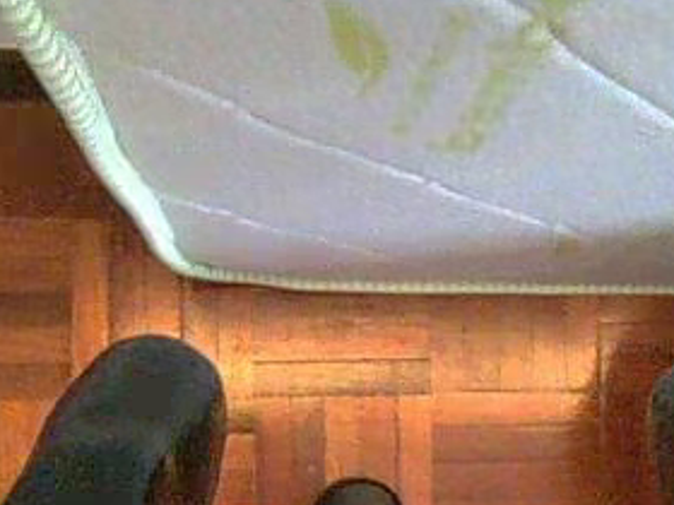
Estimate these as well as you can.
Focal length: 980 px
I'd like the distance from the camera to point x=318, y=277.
Roughly 0.621 metres
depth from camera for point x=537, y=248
Roughly 0.540 metres
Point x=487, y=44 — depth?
Roughly 0.255 metres
